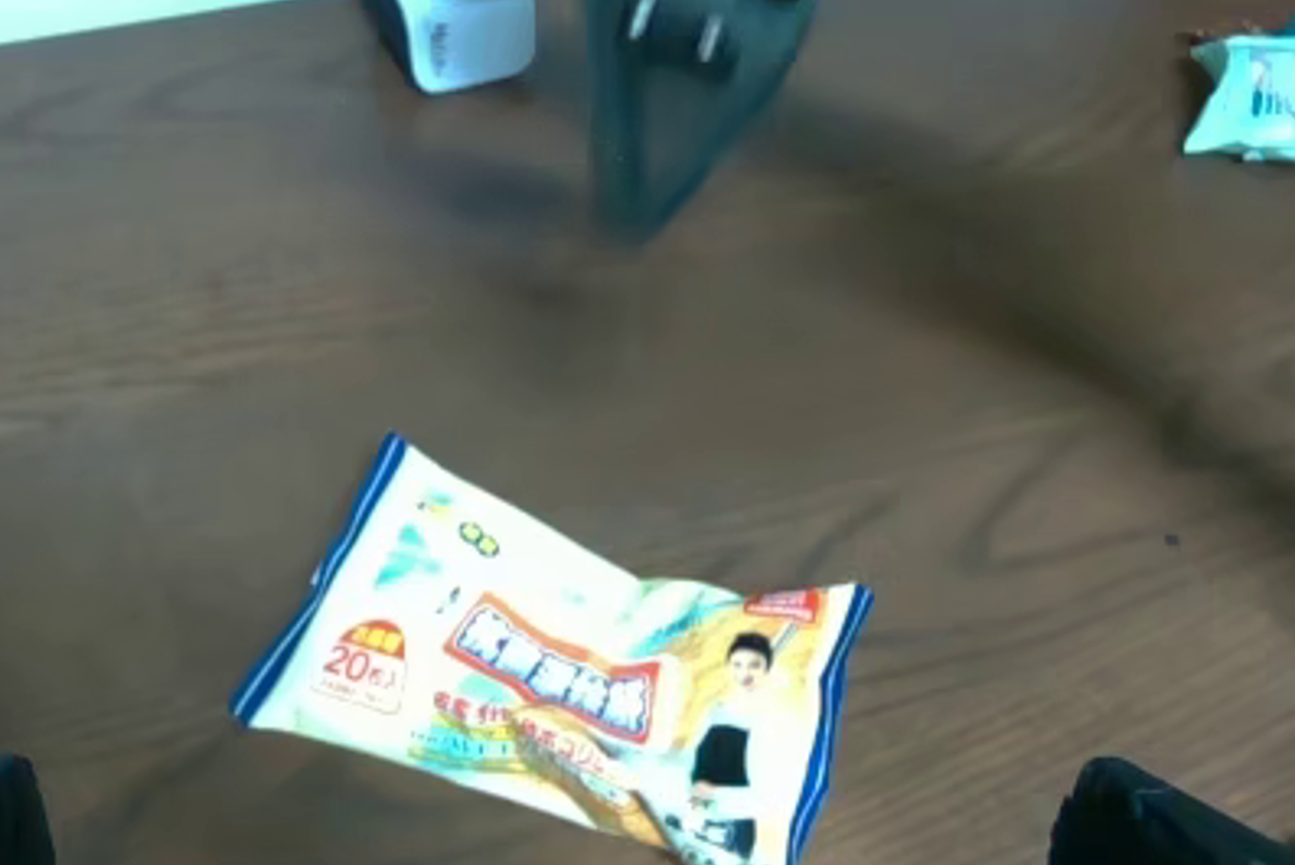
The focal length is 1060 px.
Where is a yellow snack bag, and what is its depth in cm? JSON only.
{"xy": [611, 696], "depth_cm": 41.4}
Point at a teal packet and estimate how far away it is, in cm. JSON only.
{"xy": [1257, 125], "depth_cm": 68.5}
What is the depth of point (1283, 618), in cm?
47.5
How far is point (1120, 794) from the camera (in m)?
0.085
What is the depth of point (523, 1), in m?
0.662
